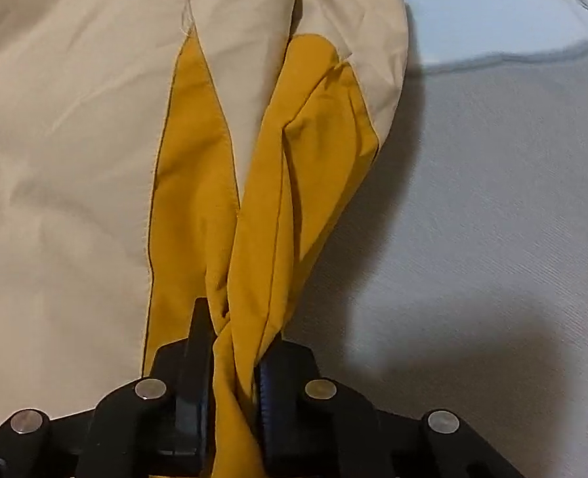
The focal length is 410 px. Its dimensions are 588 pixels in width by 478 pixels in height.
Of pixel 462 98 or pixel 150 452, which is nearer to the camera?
pixel 150 452

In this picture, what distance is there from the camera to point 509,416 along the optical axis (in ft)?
0.439

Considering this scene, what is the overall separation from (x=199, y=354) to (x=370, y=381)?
0.272 ft

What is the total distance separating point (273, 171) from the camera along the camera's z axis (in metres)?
0.115

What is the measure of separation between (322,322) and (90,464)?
115mm

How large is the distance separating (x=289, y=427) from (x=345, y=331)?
8.6cm

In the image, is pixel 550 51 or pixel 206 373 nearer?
pixel 206 373

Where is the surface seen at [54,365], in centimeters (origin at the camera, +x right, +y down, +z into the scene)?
(-8.4, 4.8, 12.3)

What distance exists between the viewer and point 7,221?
14.1 centimetres

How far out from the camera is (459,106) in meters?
0.187

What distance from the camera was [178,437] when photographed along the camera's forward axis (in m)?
0.068

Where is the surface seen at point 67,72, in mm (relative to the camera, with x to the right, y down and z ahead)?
(-106, -79, 160)

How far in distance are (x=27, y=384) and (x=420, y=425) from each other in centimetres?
13.3

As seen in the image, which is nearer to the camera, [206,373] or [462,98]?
[206,373]

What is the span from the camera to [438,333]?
0.501 feet

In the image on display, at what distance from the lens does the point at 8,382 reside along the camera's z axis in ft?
0.398

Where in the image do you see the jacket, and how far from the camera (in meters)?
(20, 153), 0.149 meters

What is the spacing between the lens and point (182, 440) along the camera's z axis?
2.66 inches

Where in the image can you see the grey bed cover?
(556, 252)
